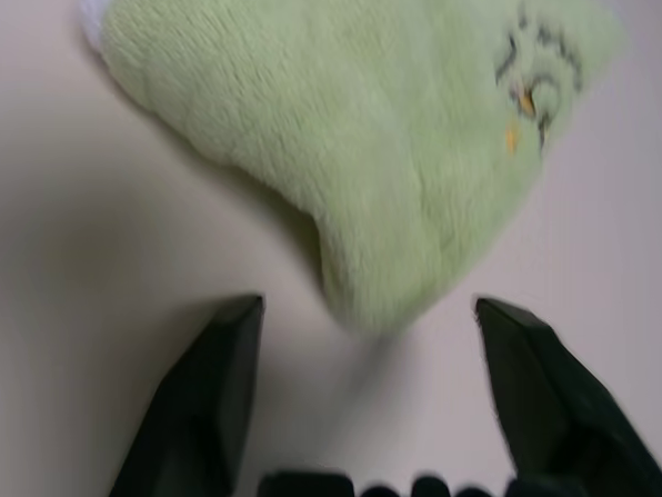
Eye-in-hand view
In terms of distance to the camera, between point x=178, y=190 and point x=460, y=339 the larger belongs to point x=460, y=339.
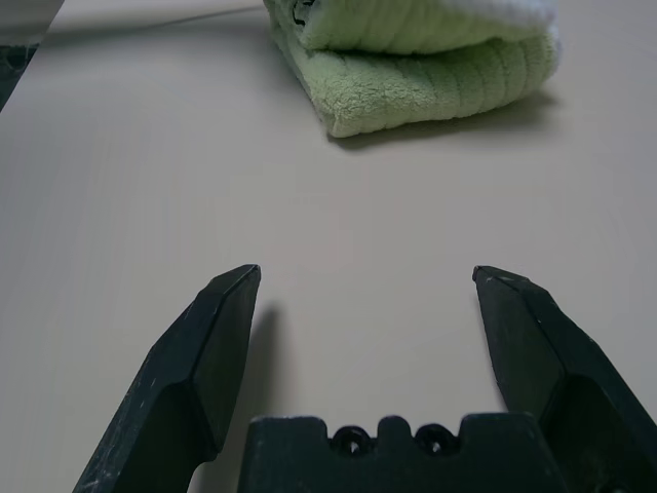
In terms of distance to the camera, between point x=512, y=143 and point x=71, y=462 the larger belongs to point x=512, y=143.
